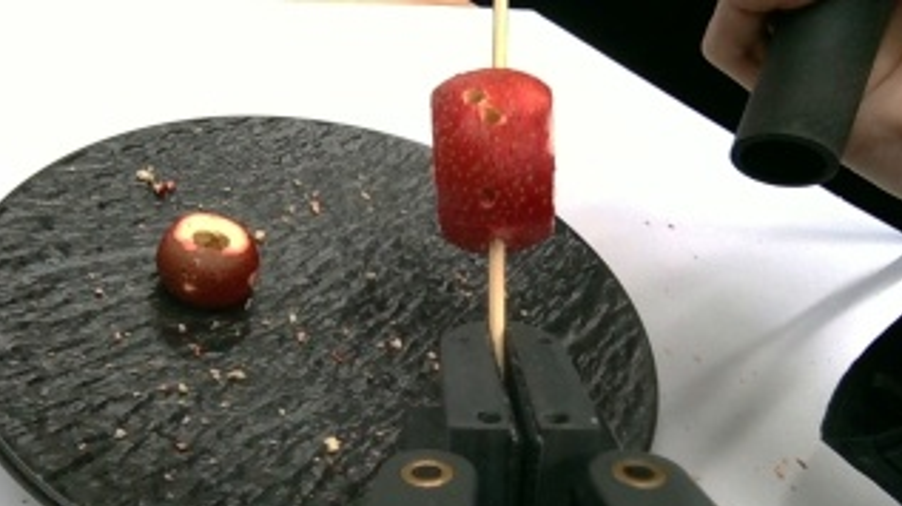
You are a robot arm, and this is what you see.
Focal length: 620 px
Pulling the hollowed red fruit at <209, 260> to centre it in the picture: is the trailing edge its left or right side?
left
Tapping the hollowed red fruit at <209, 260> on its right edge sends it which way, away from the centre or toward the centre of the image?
away from the centre
